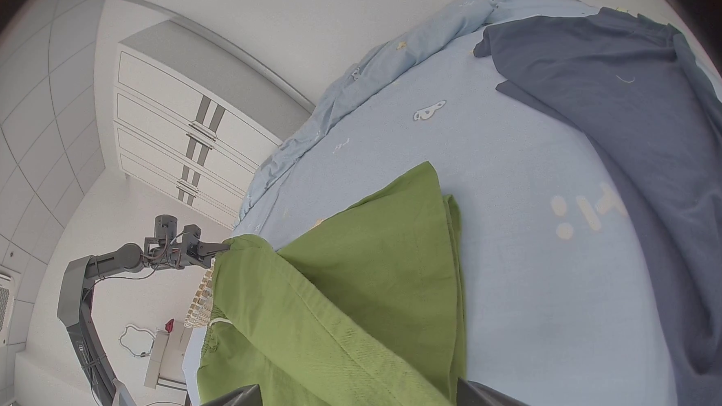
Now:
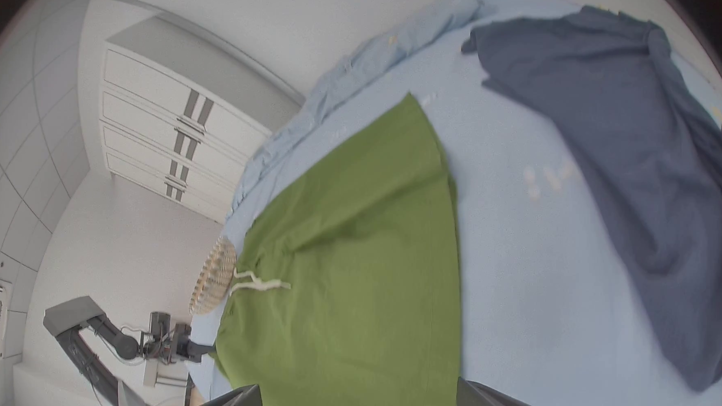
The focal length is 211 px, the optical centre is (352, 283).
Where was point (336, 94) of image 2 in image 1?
[342, 104]
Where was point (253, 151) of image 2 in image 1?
[263, 160]
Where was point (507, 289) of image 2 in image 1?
[519, 373]
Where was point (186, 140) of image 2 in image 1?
[198, 146]
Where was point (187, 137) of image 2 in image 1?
[199, 143]
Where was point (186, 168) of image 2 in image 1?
[197, 174]
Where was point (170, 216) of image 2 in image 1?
[182, 219]
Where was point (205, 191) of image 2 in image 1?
[216, 197]
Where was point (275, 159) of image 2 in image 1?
[281, 169]
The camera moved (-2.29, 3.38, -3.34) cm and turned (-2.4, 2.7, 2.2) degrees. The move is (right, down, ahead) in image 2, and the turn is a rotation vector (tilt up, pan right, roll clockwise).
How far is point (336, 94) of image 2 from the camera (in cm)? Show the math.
Same point in image 1: (342, 104)
Lens distortion: too large to triangulate
Estimated depth ≈ 51.7 cm
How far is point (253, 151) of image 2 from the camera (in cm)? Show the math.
Same point in image 1: (263, 160)
Lens distortion: too large to triangulate
Estimated depth ≈ 131.9 cm
